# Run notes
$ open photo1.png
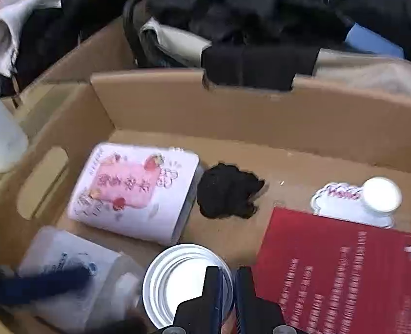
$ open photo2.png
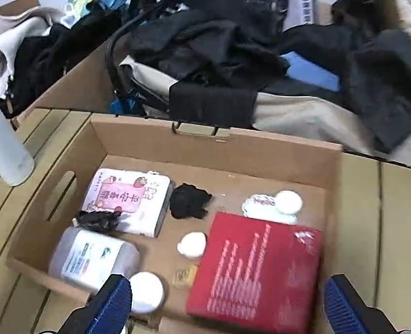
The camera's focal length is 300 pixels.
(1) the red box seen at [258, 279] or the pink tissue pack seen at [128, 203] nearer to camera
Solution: the red box
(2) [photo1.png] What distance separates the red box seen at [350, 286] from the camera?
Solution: 0.127 m
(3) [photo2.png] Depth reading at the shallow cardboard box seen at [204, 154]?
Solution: 0.359 m
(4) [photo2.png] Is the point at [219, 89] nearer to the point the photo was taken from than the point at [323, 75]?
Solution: yep
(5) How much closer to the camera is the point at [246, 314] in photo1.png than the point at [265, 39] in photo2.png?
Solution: 0.557 m
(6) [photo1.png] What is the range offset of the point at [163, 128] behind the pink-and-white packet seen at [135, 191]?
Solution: 0.054 m
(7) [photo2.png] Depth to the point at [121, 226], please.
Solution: 0.324 m
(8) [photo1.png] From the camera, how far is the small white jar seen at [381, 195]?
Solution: 0.184 m
